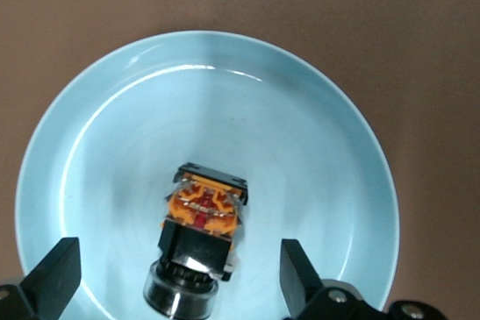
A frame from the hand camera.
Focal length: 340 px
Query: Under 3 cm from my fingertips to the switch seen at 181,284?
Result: yep
